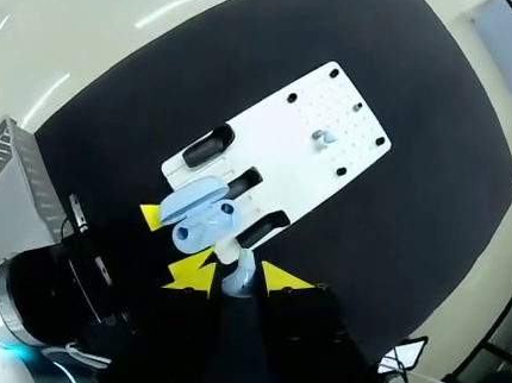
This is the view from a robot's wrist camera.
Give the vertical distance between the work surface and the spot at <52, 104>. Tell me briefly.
It's 0 cm up.
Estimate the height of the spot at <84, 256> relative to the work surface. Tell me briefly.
It's 16 cm up.
